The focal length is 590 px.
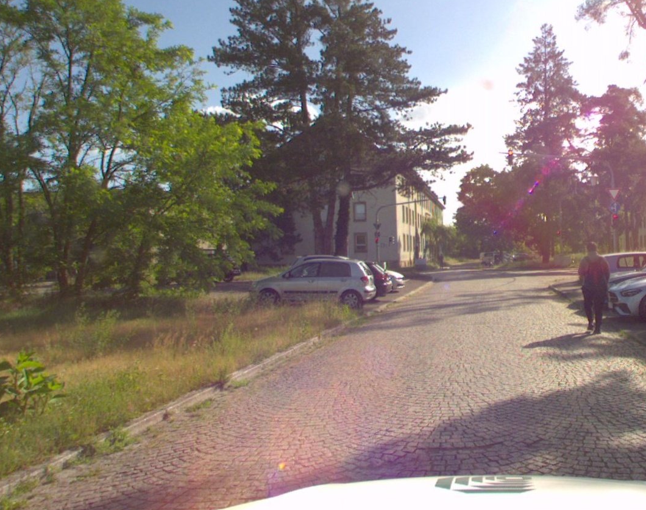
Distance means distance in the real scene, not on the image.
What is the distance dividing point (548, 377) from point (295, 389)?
305 cm

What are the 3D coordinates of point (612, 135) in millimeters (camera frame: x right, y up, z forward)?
(26400, 10867, 49454)

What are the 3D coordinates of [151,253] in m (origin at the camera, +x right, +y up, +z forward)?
(-4.61, 0.03, 18.89)

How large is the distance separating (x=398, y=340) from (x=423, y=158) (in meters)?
27.9

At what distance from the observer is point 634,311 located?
11.5 m

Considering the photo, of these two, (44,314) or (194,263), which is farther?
(194,263)

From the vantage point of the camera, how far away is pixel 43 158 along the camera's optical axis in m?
17.5

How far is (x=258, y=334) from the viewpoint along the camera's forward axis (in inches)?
464

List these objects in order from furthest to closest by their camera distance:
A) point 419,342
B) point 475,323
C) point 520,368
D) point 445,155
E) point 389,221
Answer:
point 389,221 → point 445,155 → point 475,323 → point 419,342 → point 520,368

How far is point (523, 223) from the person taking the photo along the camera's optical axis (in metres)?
56.1

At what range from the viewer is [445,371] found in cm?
747

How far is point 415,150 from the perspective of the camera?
110ft

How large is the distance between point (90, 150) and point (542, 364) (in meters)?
15.5

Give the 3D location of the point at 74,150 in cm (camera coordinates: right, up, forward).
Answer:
(-673, 299, 1942)

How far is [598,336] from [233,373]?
20.5 feet

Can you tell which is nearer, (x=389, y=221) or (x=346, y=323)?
(x=346, y=323)

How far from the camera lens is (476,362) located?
26.1ft

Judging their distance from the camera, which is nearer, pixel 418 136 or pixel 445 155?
pixel 445 155

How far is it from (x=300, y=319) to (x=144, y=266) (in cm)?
696

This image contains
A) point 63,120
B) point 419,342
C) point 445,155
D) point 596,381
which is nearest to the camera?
point 596,381

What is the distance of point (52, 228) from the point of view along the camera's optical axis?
63.5 ft

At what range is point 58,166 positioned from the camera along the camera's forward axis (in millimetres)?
17057

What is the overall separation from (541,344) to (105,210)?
38.3 ft
